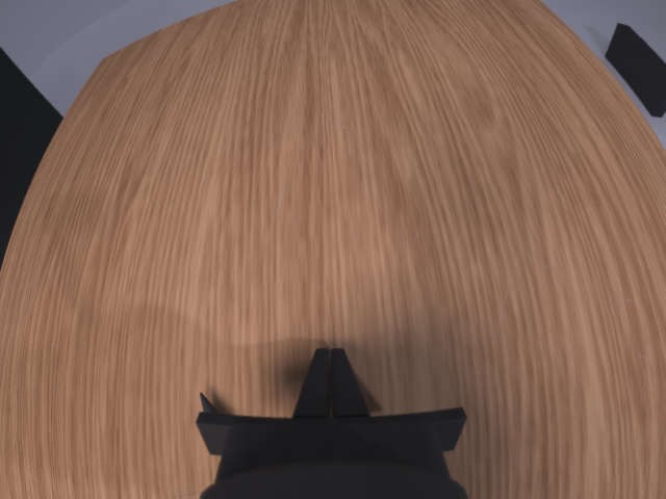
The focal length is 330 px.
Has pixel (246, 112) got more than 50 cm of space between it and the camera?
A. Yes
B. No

B.

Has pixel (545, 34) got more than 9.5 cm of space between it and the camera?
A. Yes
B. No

A.

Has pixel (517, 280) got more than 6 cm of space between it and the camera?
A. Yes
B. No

A.

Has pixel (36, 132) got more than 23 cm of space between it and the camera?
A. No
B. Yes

B.

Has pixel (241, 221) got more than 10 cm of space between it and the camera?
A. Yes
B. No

A.

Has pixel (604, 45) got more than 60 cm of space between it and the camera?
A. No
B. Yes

B.

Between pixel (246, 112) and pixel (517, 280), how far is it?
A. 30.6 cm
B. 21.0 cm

B.

